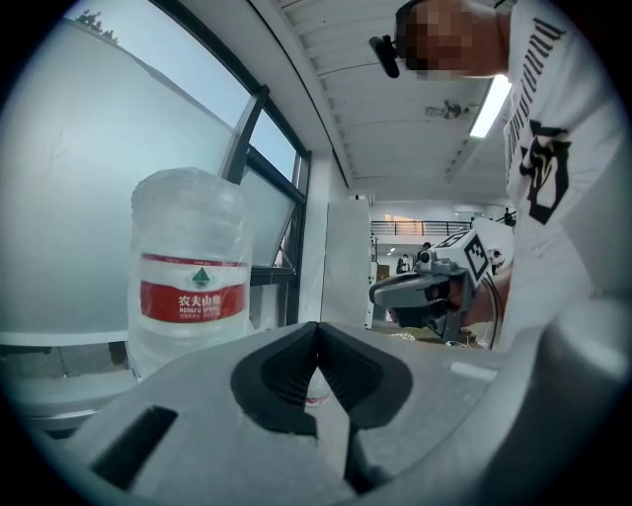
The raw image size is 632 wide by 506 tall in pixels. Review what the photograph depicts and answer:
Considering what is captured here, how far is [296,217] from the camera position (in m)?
1.604

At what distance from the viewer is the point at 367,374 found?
5.4 cm

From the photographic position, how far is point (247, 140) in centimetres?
80.5

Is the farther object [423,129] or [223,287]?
[423,129]

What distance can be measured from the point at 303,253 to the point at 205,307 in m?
1.355

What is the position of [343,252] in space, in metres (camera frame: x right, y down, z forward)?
(0.266, 0.019, 1.416)

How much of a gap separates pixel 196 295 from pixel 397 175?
3.112 m

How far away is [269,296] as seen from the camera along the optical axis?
1566 mm

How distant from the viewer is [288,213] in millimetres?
1586

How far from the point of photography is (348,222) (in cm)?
144.1

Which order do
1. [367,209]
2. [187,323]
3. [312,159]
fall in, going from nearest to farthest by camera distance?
[187,323]
[367,209]
[312,159]

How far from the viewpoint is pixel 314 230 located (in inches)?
61.01

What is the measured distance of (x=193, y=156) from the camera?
1.915ft

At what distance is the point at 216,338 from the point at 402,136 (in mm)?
2493

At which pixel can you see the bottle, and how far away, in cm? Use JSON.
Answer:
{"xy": [191, 288], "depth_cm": 18.8}

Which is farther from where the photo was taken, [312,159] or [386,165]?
[386,165]

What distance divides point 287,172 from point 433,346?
1806 millimetres

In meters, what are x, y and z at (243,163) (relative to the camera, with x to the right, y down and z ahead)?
(-0.456, -0.551, 0.812)
